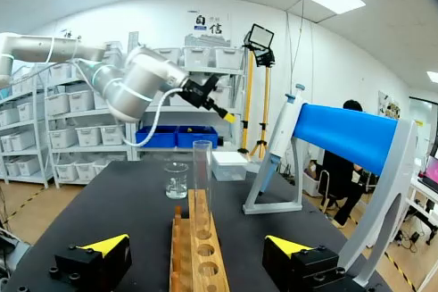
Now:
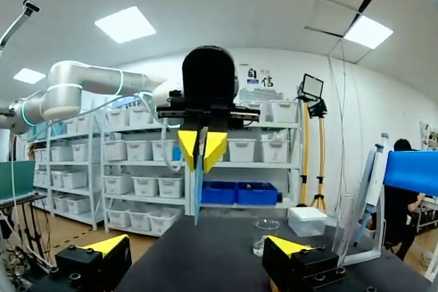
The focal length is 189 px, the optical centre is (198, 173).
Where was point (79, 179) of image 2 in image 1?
[27, 138]
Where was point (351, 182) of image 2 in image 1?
hidden
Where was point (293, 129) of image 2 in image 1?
[238, 76]
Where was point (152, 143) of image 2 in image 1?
[93, 92]
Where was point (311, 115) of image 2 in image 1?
[258, 64]
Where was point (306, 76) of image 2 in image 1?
[255, 26]
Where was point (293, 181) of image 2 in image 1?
[235, 126]
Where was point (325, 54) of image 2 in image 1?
[283, 9]
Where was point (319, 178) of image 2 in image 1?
[262, 124]
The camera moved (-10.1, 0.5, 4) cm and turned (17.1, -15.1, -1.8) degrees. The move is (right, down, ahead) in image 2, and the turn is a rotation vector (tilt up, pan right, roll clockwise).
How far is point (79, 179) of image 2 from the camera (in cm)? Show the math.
Match in image 1: (27, 138)
Lens distortion: too large to triangulate
Estimated depth ≈ 254.6 cm
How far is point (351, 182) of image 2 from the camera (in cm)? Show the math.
Match in image 1: hidden, so can't triangulate
Estimated depth ≈ 205.8 cm
